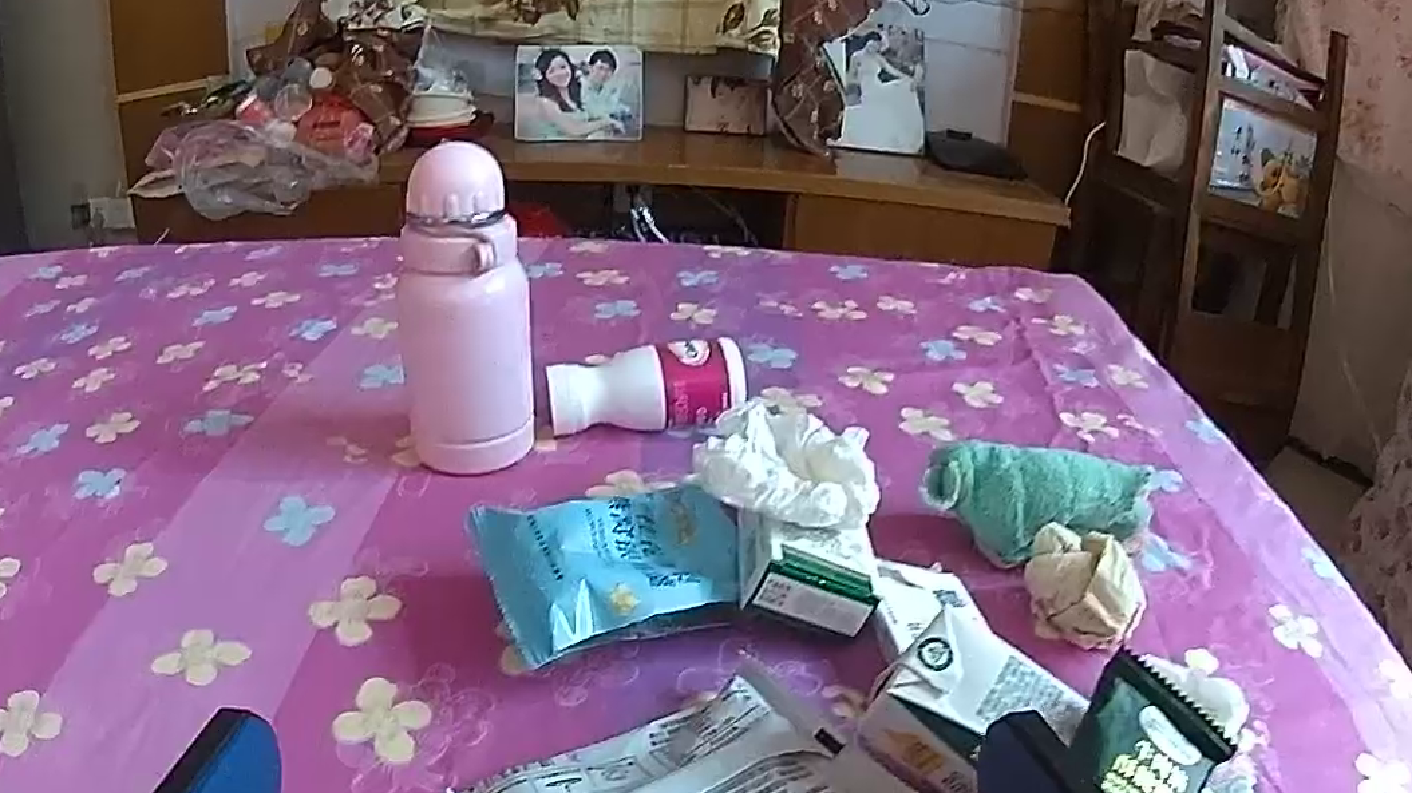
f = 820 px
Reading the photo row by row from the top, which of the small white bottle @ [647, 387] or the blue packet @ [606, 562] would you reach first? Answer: the small white bottle
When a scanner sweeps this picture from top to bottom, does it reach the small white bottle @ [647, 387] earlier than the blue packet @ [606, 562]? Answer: yes
